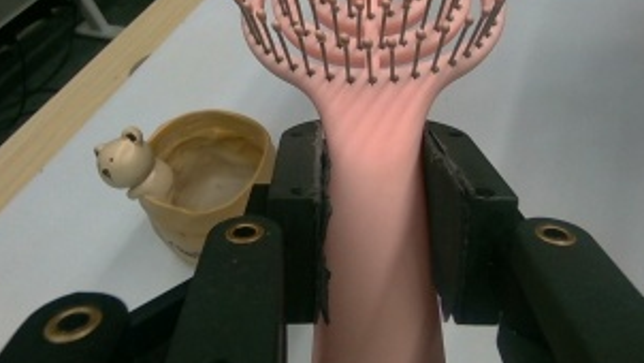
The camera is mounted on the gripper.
Imagine sliding the pink hairbrush at column 372, row 22 to where the tiny cream teddy bear at column 131, row 167 is: how far left/right, up/down and forward/back does it go, by the camera's axes?
A) right: 10.4 cm / down: 4.0 cm / forward: 12.8 cm
B) left: 10.4 cm / down: 4.0 cm / forward: 12.8 cm
C) right: 10.4 cm / up: 4.0 cm / forward: 12.8 cm
D) left: 10.4 cm / up: 4.0 cm / forward: 12.8 cm
Answer: B
In terms of width, is the tiny cream teddy bear smaller than 5 cm?
A) No
B) Yes
Answer: B
